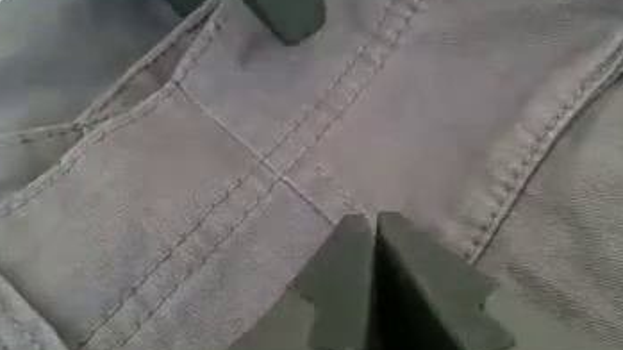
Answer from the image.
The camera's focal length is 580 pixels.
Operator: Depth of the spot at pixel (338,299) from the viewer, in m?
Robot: 0.072 metres
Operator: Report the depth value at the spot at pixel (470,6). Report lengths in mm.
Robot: 137 millimetres
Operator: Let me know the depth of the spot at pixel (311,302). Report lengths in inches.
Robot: 2.8 inches
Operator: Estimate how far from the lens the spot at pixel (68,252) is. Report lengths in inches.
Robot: 5.0 inches
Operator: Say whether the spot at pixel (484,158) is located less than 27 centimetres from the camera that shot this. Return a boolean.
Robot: True
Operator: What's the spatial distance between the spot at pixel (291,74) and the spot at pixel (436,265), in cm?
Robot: 7.3 centimetres
